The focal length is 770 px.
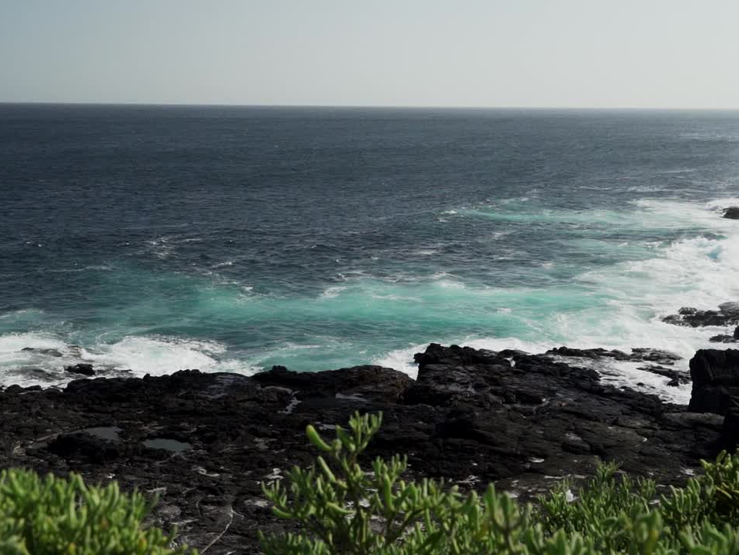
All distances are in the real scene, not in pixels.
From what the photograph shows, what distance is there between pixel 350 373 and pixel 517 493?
1235 centimetres

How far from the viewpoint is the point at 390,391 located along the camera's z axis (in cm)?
3405

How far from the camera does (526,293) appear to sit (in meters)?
52.4

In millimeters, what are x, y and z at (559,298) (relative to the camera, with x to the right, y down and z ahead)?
(12470, 1392, 50791)

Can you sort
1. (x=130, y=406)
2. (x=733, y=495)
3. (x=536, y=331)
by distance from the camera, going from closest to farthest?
1. (x=733, y=495)
2. (x=130, y=406)
3. (x=536, y=331)

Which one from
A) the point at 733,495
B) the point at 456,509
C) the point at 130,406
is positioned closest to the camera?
the point at 456,509

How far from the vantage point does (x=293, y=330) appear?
44634 millimetres

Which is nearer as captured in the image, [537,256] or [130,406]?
[130,406]

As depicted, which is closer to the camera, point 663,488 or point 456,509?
point 456,509

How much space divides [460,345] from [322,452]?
1641 centimetres

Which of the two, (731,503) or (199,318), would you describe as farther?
(199,318)

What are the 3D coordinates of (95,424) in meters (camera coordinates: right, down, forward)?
(-10.67, 5.70, 29.80)

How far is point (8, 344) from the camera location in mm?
40194

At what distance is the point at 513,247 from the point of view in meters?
66.4

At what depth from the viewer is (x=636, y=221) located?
77981 millimetres

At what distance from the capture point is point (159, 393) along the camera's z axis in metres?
32.8

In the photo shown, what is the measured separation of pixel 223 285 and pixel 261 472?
29.1m

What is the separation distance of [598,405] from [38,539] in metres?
29.7

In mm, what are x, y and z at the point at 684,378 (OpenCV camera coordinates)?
(14821, 4760, 36415)

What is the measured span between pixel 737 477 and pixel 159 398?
25916 millimetres

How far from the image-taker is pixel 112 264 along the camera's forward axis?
58.1 m

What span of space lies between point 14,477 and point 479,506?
3.94 meters

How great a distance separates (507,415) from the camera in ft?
101
